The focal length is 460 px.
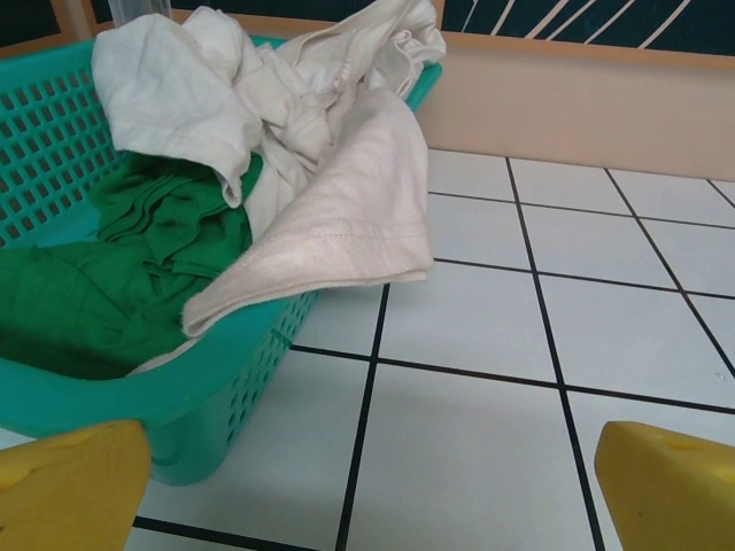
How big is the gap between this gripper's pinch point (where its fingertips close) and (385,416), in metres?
0.124

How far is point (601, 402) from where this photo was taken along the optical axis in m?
0.227

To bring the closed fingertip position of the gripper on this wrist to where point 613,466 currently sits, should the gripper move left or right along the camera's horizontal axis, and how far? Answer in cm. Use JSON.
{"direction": "right", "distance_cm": 4.7}

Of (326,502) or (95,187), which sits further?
(95,187)

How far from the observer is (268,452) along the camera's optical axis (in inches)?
7.70

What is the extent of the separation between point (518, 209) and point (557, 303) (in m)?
0.121

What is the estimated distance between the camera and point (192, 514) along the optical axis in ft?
0.568

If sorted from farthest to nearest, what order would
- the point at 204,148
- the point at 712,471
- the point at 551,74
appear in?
the point at 551,74, the point at 204,148, the point at 712,471

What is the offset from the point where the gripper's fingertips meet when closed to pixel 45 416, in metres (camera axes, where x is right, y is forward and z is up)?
(-0.078, 0.013, 0.001)

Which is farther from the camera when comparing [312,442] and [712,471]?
[312,442]

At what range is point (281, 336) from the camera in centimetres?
21.3

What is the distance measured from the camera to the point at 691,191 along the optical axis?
0.428m

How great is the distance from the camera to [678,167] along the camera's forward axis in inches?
17.57

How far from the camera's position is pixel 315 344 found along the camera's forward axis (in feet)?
0.813

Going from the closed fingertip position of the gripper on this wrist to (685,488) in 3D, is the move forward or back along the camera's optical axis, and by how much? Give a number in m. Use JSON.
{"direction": "back", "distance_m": 0.024}

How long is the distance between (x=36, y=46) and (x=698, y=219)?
1.779 ft

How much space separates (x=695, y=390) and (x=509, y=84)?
31.0 cm

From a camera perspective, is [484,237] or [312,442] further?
[484,237]

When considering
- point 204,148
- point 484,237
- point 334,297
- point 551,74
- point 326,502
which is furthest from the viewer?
point 551,74

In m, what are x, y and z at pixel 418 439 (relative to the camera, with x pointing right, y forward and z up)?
(0.024, 0.205, -0.073)

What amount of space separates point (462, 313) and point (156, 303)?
170 mm

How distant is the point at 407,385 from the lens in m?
0.229

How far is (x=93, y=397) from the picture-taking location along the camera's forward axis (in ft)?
0.365

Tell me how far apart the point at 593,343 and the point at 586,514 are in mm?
106

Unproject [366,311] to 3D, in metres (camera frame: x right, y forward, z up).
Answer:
(0.001, 0.271, -0.020)

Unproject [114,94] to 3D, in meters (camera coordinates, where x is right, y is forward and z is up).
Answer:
(-0.148, 0.266, 0.108)
